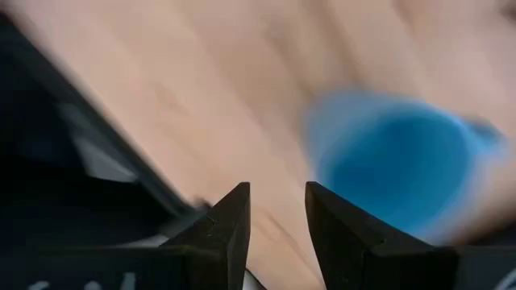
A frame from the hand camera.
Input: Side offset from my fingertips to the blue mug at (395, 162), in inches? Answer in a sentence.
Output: The side offset from the fingertips to the blue mug at (395, 162) works out to 4.7 inches right.
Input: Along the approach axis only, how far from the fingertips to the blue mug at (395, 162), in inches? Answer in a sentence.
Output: Ignoring sideways offset, the blue mug at (395, 162) is ahead of the fingertips along the gripper's axis by 5.0 inches.
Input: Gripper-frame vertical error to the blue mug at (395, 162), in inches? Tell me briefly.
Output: Go 1.6 inches down.
